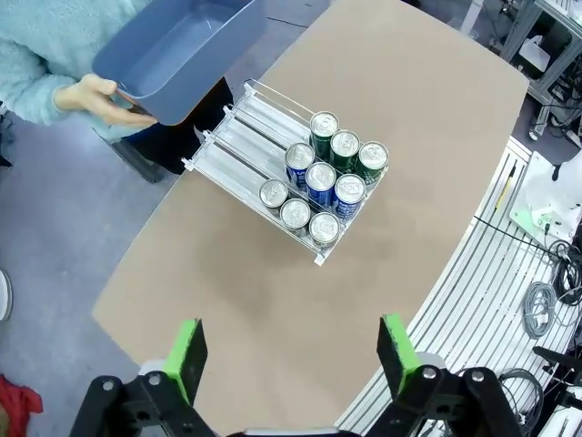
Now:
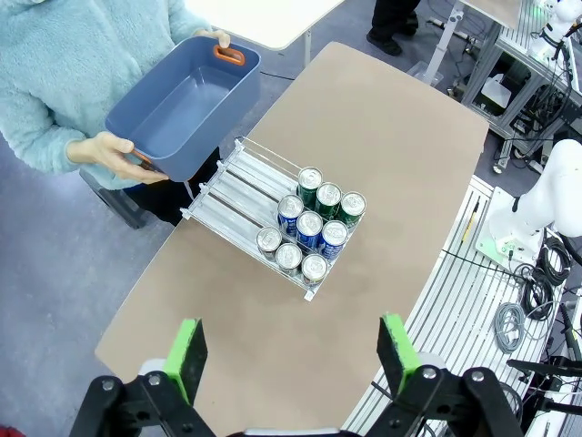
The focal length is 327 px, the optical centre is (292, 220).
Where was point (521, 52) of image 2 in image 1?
[562, 13]
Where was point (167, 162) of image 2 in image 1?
[154, 102]
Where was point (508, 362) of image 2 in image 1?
[534, 349]
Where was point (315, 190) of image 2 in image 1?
[329, 138]
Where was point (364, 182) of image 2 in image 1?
[388, 134]
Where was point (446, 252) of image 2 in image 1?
[478, 219]
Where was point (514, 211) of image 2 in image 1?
[554, 180]
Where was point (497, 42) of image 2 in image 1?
[537, 1]
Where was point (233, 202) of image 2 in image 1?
[240, 152]
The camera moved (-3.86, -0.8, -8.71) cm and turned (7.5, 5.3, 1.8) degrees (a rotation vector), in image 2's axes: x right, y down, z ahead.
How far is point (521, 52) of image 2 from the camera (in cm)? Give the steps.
Same point in image 1: (562, 13)
Lens distortion: too large to triangulate
Depth by eye ≈ 121.9 cm
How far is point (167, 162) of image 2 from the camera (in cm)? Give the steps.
Same point in image 1: (154, 102)
Lens distortion: too large to triangulate
Depth by eye ≈ 48.4 cm
